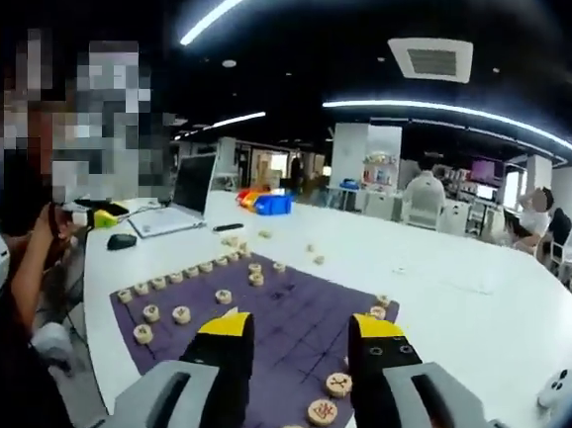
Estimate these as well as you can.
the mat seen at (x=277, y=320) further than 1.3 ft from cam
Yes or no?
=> no
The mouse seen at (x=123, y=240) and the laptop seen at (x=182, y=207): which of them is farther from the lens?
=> the laptop
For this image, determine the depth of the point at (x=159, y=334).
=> about 0.7 ft
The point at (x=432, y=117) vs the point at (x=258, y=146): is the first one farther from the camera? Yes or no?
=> no
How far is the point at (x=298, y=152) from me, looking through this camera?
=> about 18.9 ft
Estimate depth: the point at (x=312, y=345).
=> about 0.8 ft
